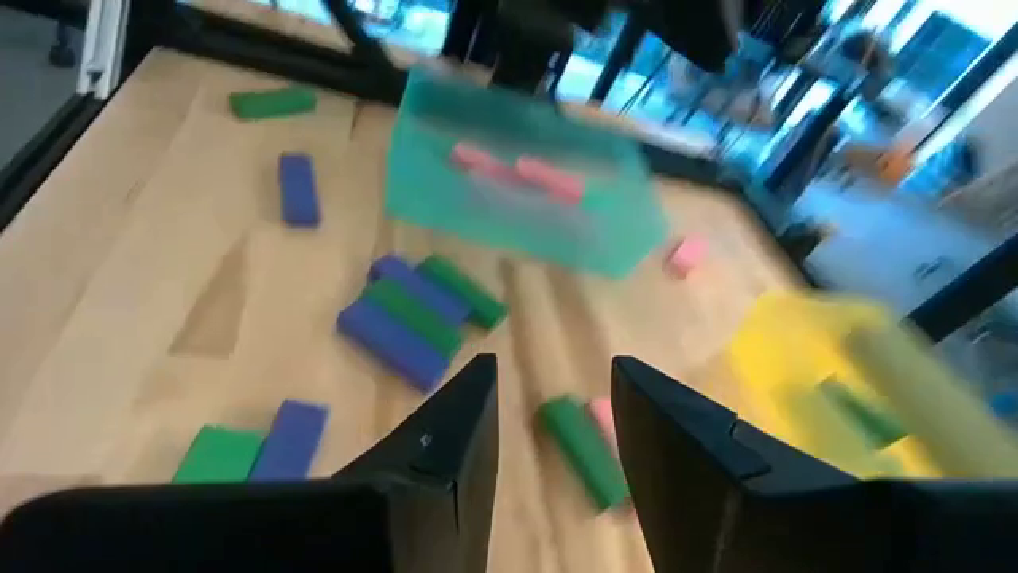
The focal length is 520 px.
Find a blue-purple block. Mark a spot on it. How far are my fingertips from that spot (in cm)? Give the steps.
Where the fingertips would meet: pixel (568, 375), depth: about 10.9 cm
Blue-purple block: pixel (390, 268), depth: about 37.3 cm
Ahead = object depth - fingertip depth = 37.3 - 10.9 = 26.4 cm
Right of the fingertips: about -10.3 cm
Down from the fingertips: about -3.2 cm
Distance = sqrt(ahead^2 + right^2 + down^2) = sqrt(26.4^2 + (-10.3)^2 + (-3.2)^2) = 28.5 cm
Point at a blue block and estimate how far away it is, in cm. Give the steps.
Position in the image: (288, 448)
Edge pixels: (268, 436), (313, 453)
Size in the image = sqrt((313 - 268)^2 + (453 - 436)^2) = 48 px
Physical size: about 2.4 cm
Distance = focal length * physical size / size in the image = 520 * 2.4 / 48 = 26.0 cm
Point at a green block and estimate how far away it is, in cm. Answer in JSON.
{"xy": [220, 456], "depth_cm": 24.3}
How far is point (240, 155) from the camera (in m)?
0.424
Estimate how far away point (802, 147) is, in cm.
319.7
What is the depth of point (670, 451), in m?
0.077
